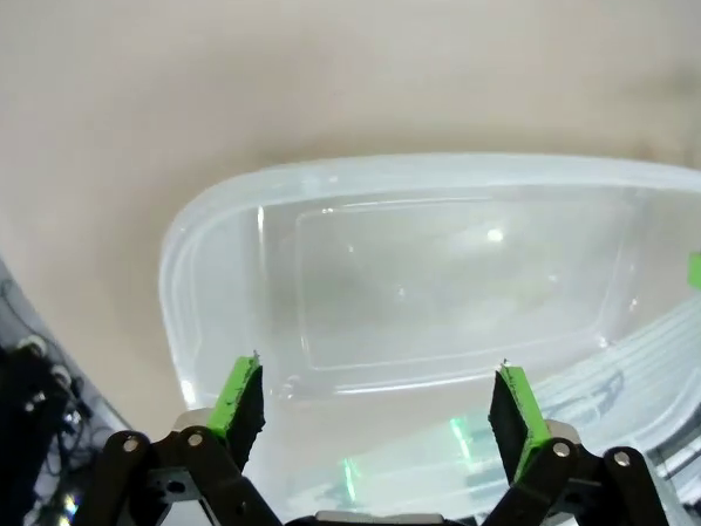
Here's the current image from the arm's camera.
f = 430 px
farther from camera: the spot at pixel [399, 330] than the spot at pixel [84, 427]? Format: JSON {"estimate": false}
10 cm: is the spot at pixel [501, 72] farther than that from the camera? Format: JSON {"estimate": true}
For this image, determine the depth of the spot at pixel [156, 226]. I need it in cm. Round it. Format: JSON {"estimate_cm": 22}
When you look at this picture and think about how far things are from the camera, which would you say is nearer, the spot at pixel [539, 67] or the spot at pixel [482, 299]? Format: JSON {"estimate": "spot at pixel [539, 67]"}
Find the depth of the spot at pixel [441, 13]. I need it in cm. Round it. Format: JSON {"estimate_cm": 19}
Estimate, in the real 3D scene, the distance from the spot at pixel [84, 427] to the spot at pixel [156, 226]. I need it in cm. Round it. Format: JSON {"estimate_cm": 162}
